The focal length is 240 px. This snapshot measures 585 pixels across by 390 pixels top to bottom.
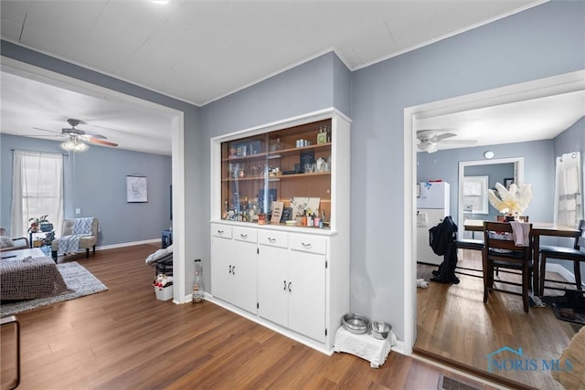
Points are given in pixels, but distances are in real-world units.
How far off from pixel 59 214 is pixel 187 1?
21.2 ft

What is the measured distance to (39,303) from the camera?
3105mm

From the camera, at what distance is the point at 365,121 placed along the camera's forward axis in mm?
2330

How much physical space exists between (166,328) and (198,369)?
83 centimetres

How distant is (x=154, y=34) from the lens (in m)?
1.95

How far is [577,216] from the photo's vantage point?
3.62 metres

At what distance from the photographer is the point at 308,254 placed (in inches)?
88.6

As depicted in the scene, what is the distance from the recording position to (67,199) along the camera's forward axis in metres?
5.73

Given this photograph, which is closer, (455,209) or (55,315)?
(55,315)

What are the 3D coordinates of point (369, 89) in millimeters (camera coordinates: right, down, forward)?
(746, -1016, 2312)

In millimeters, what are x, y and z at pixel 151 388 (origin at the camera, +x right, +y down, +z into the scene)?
(-1031, 1415, 1747)

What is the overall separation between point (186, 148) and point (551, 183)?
6798mm

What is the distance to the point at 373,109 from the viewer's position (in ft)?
7.50

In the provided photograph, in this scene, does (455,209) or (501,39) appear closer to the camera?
(501,39)

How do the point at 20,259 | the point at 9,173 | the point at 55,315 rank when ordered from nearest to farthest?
the point at 55,315
the point at 20,259
the point at 9,173

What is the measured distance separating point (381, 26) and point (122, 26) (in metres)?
2.00

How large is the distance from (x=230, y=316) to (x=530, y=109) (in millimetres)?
4789

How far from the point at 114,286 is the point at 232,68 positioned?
370 centimetres

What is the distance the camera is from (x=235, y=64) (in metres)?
2.38

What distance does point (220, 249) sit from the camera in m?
3.07

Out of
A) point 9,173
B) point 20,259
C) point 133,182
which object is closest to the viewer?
point 20,259

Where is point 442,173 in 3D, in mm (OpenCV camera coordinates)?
(3701, -517, 5891)

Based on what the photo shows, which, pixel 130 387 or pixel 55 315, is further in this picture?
pixel 55 315
